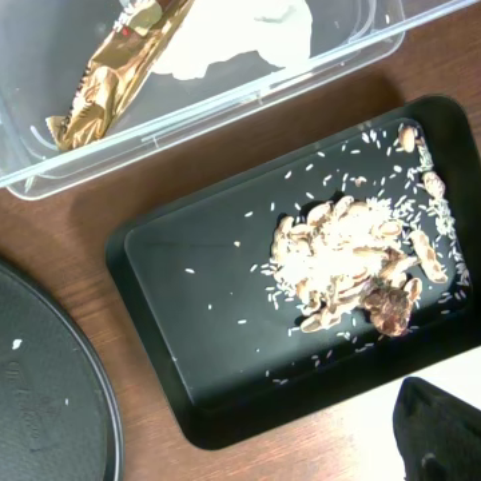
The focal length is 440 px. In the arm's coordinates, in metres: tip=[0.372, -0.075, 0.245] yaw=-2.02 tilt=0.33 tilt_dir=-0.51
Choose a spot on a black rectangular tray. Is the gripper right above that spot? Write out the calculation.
Black rectangular tray: at (250, 374)
Going straight down, the gripper lands at: (180, 250)
Gap right in the picture ≈ 0.058 m
Gap up in the picture ≈ -0.103 m
Picture right, in the arm's axes = (cos(yaw), sin(yaw)) = (cos(-2.02), sin(-2.02)) = (-0.434, -0.901)
Picture up, in the arm's axes = (-sin(yaw), cos(yaw)) = (0.901, -0.434)
Move = gap right × picture right + gap up × picture up = 0.058 × (-0.434, -0.901) + (-0.103) × (0.901, -0.434) = (-0.118, -0.008) m
Target = tip + move = (0.372, -0.075) + (-0.118, -0.008) = (0.254, -0.083) m
Distance to move = √((-0.118)² + (-0.008)²) = 0.118 m
Lined up (within 0.02 m)? 0.118 ≥ 0.02, so no
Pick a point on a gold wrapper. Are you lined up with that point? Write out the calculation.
Gold wrapper: at (123, 60)
Going straight down, the gripper lands at: (180, 250)
Gap right in the picture ≈ -0.038 m
Gap up in the picture ≈ 0.132 m
Picture right, in the arm's axes = (cos(yaw), sin(yaw)) = (cos(-2.02), sin(-2.02)) = (-0.434, -0.901)
Picture up, in the arm's axes = (-sin(yaw), cos(yaw)) = (0.901, -0.434)
Move = gap right × picture right + gap up × picture up = -0.038 × (-0.434, -0.901) + 0.132 × (0.901, -0.434) = (0.135, -0.023) m
Target = tip + move = (0.372, -0.075) + (0.135, -0.023) = (0.507, -0.098) m
Distance to move = √(0.135² + (-0.023)²) = 0.137 m
Lined up (within 0.02 m)? 0.137 ≥ 0.02, so no
